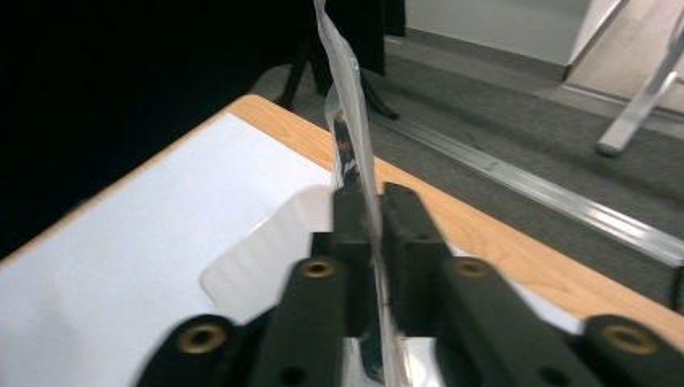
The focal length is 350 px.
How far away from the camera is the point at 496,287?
6.3 cm

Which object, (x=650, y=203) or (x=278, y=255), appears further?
(x=650, y=203)

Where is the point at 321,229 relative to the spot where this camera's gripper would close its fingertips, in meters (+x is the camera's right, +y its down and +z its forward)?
(-0.027, 0.028, 0.214)

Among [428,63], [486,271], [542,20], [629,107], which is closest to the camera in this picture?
[486,271]

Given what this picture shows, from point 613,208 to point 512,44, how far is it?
0.798 metres

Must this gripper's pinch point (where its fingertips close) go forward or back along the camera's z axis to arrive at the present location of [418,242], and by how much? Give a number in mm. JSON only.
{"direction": "back", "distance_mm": 37}

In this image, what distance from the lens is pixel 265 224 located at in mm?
278

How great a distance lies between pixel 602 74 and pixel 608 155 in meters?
0.455

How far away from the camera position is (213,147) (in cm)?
48.4

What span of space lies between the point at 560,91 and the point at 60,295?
1598 mm

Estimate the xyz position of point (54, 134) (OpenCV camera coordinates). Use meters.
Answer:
(-0.877, -0.178, 1.062)

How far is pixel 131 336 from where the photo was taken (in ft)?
1.091

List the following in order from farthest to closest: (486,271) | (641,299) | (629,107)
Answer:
(629,107)
(641,299)
(486,271)

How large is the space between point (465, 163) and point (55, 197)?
138.6cm

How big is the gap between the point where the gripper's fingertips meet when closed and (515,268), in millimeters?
273

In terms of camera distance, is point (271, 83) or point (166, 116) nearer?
point (166, 116)

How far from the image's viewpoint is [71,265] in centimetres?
39.7

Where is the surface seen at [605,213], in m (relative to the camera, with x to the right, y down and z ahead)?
(0.769, 0.060, 1.012)

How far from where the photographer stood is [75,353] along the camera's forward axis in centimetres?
33.0

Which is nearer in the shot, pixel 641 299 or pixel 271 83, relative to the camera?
pixel 641 299

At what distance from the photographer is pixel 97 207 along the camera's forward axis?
0.449 m

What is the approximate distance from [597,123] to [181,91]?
4.926ft

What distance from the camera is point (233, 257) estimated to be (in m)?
0.268

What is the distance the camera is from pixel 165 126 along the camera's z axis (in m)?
1.314

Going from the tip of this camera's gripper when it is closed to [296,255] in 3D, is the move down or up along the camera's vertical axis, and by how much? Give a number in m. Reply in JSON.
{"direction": "down", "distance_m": 0.051}

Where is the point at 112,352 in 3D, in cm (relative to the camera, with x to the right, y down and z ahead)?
(-21.4, 14.9, 32.5)

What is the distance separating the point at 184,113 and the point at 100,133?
291 millimetres
